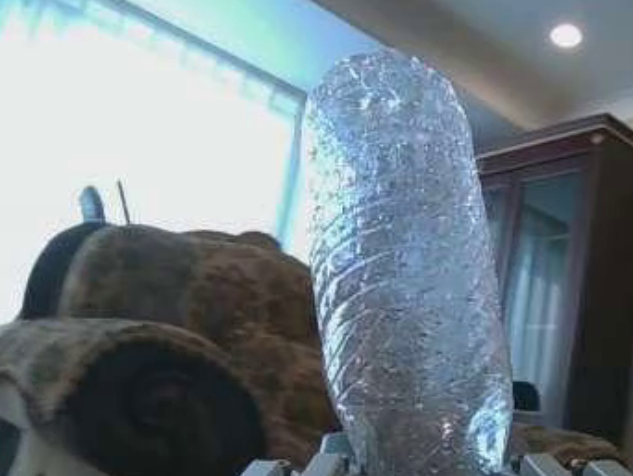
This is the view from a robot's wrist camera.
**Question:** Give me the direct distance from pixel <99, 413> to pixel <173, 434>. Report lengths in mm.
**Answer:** 104 mm.

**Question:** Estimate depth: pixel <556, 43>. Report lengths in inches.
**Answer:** 131.1 in.

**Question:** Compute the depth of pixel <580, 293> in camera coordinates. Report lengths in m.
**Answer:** 2.782 m.

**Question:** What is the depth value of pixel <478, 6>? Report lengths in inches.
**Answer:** 126.9 in.

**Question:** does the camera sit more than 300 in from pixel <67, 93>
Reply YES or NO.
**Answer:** NO.

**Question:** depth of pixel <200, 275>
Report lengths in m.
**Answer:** 1.694 m.

